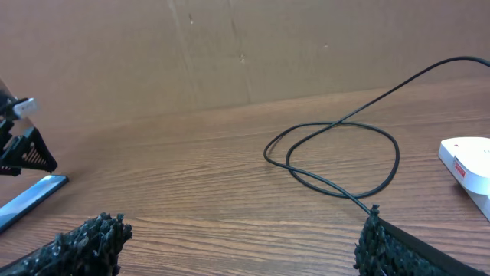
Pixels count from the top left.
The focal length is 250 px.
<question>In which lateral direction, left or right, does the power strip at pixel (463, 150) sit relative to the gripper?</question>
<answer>My answer: right.</answer>
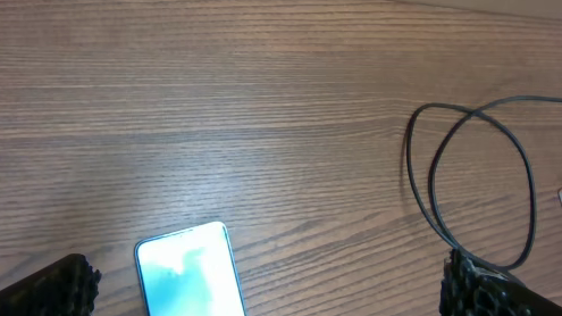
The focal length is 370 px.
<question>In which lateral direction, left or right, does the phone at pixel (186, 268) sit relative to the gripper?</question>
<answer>My answer: left.</answer>
